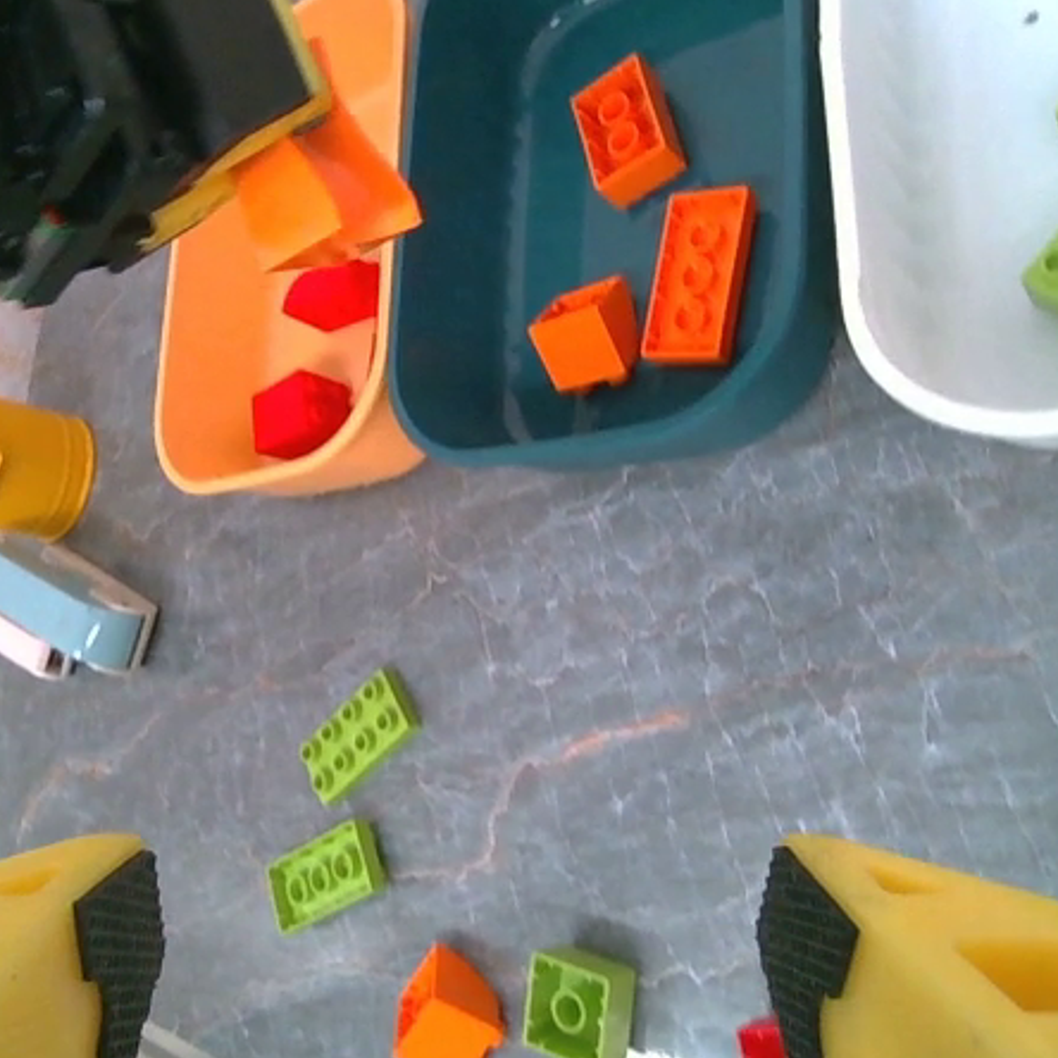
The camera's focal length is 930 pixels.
Before the grasp: does the small green brick at pixel (x=375, y=723) fit within a 20 millimetres grip aperture? Return a boolean. false
Estimate, in the real 3D scene, the distance from the small green brick at pixel (x=375, y=723) to the green lego at pixel (x=580, y=999). Roughly is fine. Write numbers in words. one hundred forty-three millimetres
the depth at the small green brick at pixel (x=375, y=723)? Roughly is fine. Write numbers in words. four hundred nine millimetres
What distance separates the orange brick at pixel (x=708, y=225) from the camera? Roughly is fine. Write numbers in words. three hundred forty-six millimetres
How far away does the green lego at pixel (x=580, y=999) sit from the point where this was shot? Roughly is fine. Write numbers in words. three hundred fourteen millimetres
From the image, estimate how long the orange brick at pixel (x=708, y=225) really is. Roughly is fine. Write numbers in words. sixty-eight millimetres
